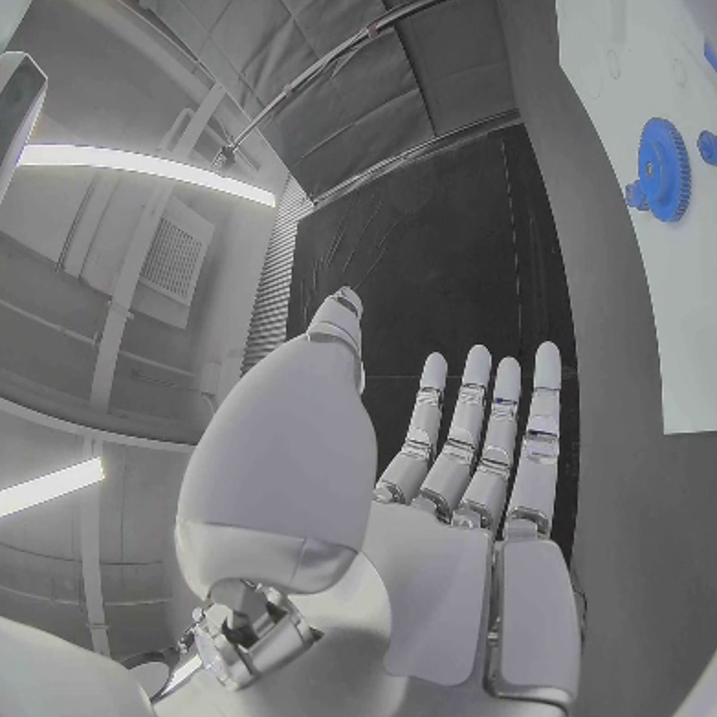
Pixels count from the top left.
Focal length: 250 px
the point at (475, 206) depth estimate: 80.9cm.
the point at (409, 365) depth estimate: 95.5cm.
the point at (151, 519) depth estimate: 137.3cm.
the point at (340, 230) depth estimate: 125.8cm.
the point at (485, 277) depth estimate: 79.1cm.
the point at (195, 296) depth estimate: 186.5cm.
